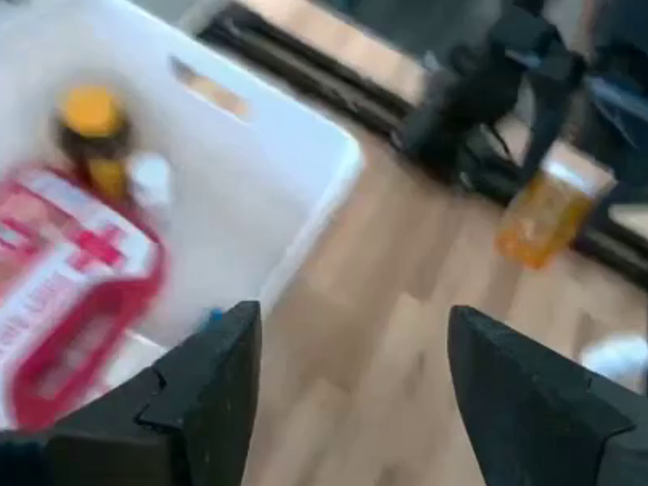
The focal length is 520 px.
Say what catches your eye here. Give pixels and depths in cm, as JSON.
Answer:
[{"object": "bottle", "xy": [541, 213], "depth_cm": 34.2}]

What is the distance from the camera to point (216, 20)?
733mm

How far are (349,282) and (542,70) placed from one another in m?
0.332

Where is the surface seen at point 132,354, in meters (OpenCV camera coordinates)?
(-0.158, 0.092, 0.426)

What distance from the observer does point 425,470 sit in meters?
0.526

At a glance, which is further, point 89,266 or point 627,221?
point 627,221

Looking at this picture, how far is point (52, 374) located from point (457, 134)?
0.538 metres

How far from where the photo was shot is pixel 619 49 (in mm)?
283

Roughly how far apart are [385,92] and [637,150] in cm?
49.0

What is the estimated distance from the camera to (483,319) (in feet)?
0.323

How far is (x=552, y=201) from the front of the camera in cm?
33.7

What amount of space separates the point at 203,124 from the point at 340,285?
236 millimetres

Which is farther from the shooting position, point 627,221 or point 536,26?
point 627,221

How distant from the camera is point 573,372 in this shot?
0.077 meters

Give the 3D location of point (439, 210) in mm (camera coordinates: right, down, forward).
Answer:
(153, -44, 694)

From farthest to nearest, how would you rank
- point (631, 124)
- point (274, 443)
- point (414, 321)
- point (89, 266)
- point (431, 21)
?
point (431, 21) → point (414, 321) → point (274, 443) → point (89, 266) → point (631, 124)

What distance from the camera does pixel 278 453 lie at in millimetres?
499

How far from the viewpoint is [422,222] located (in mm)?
677
